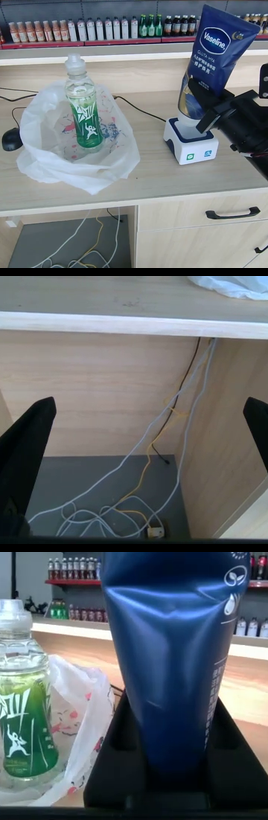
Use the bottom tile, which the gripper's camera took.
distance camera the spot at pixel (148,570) ~4.8 cm
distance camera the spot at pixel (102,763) ~7.5 cm
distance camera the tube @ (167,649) ~5.3 cm
